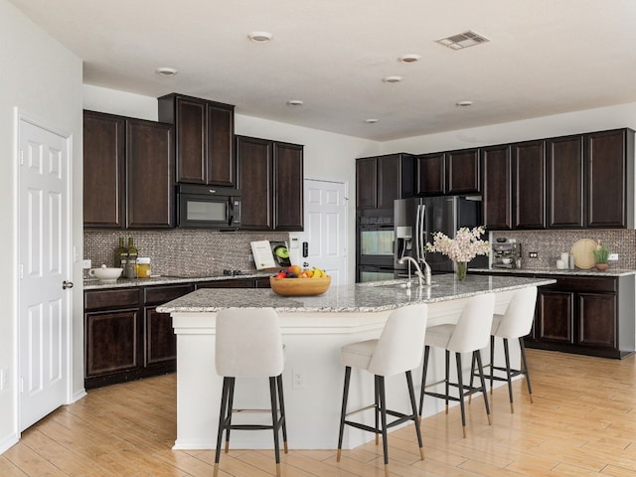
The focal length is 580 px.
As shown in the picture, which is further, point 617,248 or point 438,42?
point 617,248

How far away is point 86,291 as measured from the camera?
476 centimetres

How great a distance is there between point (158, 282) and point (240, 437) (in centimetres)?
215

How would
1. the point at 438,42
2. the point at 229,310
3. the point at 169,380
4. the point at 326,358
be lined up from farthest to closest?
the point at 169,380, the point at 438,42, the point at 326,358, the point at 229,310

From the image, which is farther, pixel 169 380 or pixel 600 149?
pixel 600 149

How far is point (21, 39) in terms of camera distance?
3.79 metres

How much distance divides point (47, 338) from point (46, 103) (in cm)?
168

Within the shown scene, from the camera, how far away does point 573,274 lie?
6.28 meters

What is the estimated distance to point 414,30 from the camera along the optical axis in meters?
4.10

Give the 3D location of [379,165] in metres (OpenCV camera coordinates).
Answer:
(0.86, -1.03, 8.10)

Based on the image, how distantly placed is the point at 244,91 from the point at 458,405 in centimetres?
356

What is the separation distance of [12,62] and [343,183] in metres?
5.13

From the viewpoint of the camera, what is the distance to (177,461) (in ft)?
10.8

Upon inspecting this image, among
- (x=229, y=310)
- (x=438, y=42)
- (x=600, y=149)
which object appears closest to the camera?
(x=229, y=310)

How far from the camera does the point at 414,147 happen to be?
8406 millimetres

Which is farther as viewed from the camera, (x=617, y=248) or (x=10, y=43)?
(x=617, y=248)

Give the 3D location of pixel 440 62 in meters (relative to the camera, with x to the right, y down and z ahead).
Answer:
(1.03, -1.48, 4.82)

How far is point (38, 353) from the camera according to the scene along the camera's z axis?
402 cm

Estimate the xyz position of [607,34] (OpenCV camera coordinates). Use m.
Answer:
(2.11, -1.49, 4.20)

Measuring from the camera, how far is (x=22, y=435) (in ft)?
12.3

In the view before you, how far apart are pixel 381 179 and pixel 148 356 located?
4.22 m

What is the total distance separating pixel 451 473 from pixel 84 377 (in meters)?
3.13

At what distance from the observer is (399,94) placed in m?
5.91
